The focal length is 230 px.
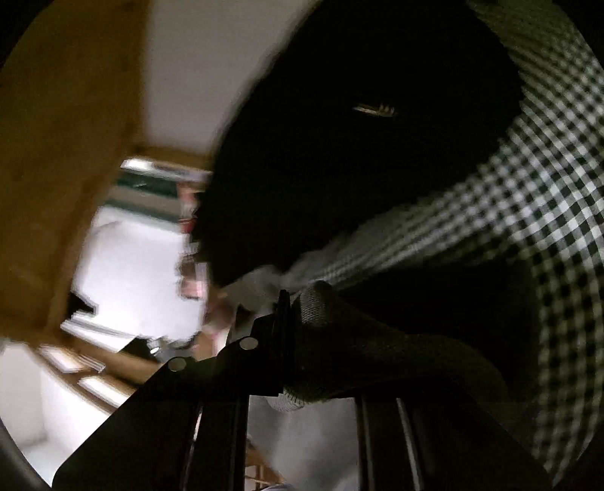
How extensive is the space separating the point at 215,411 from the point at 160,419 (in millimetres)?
18

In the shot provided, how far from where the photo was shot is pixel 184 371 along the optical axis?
0.06 metres

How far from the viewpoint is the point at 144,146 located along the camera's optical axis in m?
1.03

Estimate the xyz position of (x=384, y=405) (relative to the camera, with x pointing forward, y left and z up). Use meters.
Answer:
(0.050, -0.024, -0.045)

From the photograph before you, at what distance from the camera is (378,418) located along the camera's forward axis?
0.152ft

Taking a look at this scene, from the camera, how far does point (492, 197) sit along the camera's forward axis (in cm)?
15.4

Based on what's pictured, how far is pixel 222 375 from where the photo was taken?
62mm

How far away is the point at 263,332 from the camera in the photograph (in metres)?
0.09

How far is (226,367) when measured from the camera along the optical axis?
6.5cm

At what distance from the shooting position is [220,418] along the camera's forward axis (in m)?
0.05

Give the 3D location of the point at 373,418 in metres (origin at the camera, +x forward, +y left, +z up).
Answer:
(0.047, -0.020, -0.046)

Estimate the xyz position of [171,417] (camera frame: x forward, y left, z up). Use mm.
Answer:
(45, 36, -49)

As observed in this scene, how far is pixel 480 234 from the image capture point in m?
0.16
